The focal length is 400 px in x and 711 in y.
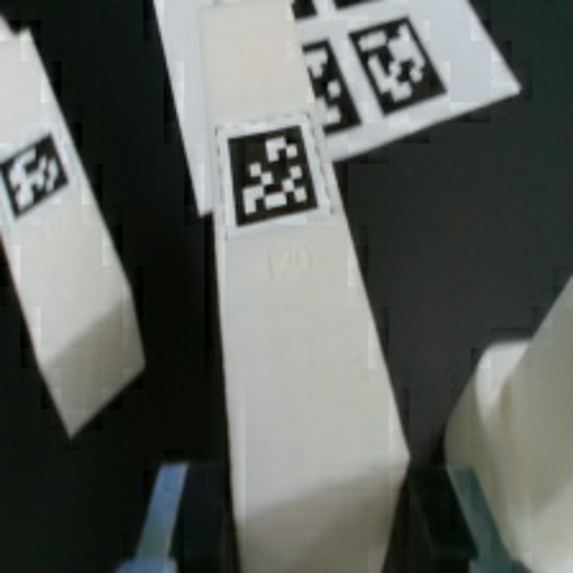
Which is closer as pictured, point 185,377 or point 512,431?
point 512,431

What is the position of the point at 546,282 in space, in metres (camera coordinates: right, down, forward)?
(0.129, 0.000, 0.205)

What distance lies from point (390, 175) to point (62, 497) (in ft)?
0.566

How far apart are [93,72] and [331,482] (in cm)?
20.7

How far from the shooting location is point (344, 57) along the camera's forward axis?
25.2cm

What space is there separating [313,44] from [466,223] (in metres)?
0.110

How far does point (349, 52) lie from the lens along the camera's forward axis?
0.254 metres

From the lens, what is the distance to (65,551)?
138mm

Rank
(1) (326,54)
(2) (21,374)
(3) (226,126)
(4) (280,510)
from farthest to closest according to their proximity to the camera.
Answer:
1. (1) (326,54)
2. (2) (21,374)
3. (3) (226,126)
4. (4) (280,510)

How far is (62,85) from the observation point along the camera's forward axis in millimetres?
216

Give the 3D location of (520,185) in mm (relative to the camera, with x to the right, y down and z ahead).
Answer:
(130, -31, 229)

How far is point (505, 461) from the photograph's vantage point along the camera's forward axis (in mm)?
134

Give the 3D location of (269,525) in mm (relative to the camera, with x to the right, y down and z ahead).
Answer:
(-4, 25, 74)

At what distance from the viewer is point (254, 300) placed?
8.8cm

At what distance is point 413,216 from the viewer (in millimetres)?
211

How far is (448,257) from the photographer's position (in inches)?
8.02

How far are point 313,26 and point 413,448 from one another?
0.165 metres

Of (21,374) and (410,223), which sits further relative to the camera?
(410,223)

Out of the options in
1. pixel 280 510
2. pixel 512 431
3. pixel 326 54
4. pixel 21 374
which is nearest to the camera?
pixel 280 510

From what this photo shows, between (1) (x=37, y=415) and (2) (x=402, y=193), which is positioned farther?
(2) (x=402, y=193)

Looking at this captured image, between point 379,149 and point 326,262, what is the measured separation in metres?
0.146

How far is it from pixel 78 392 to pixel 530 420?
152 mm

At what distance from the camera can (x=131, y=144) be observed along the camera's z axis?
0.678 feet
